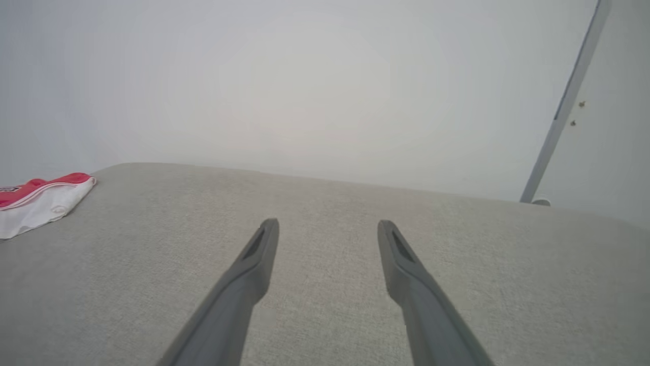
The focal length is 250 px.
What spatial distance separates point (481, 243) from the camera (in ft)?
0.964

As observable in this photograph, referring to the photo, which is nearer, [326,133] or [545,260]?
[545,260]

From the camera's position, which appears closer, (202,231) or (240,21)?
(202,231)

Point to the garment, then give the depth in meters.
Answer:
[40, 203], 0.399 meters

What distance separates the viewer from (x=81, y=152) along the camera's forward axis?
2.650 ft

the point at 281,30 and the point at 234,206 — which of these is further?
the point at 281,30

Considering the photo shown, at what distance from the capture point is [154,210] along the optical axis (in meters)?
0.381

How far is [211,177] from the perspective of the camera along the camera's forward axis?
481mm

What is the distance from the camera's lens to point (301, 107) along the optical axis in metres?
0.560

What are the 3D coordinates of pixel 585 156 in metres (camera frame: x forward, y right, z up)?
(0.517, 0.561, 0.056)

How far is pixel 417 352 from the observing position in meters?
0.065

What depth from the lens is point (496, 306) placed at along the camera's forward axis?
0.736 feet

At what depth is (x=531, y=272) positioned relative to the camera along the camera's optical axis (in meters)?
0.257

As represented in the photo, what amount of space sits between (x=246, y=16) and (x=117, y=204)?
0.419m

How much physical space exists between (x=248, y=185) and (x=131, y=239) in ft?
0.595

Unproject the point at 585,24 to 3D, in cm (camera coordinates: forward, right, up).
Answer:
(38.0, 42.4, 25.7)

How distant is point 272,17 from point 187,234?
1.396 ft

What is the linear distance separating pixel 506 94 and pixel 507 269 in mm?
349
